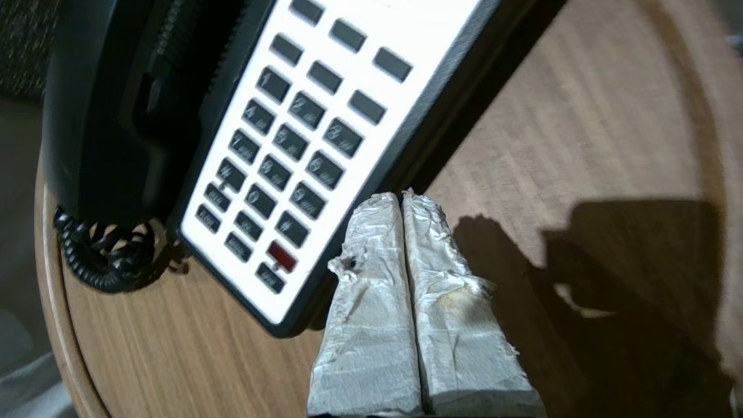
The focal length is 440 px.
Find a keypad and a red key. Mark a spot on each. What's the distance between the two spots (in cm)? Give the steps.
Keypad: pixel (324, 170), depth ~ 17.4 cm
Red key: pixel (276, 251), depth ~ 19.0 cm
Difference across the image ~ 4.0 cm
Depth difference = 19.0 - 17.4 = 1.6 cm
Total distance = sqrt(difference across the image**2 + depth difference**2) = sqrt(4.0**2 + 1.6**2) = 4.3 cm
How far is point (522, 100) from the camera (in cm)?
18.2
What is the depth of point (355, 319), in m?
0.080
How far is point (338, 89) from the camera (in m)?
0.166
